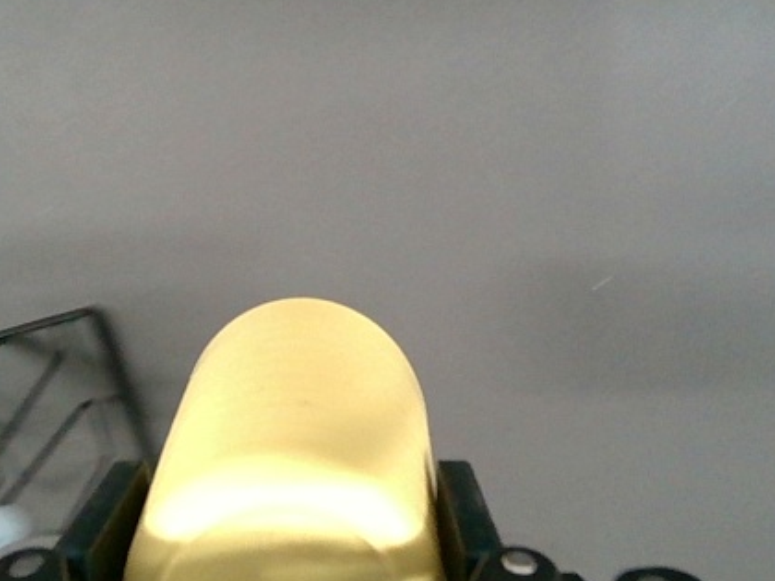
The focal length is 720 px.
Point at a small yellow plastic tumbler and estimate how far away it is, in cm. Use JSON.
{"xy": [285, 570], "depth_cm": 11.5}
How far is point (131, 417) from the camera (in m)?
0.456
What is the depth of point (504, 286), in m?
0.428
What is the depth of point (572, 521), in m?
0.466
